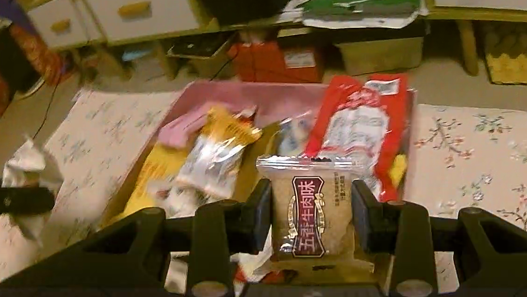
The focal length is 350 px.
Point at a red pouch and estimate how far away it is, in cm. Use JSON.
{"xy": [359, 123], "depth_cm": 26.2}
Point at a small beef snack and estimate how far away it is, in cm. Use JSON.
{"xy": [312, 214], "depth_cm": 12.2}
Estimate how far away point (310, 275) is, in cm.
11.6
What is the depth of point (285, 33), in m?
0.782
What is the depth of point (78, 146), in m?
0.410
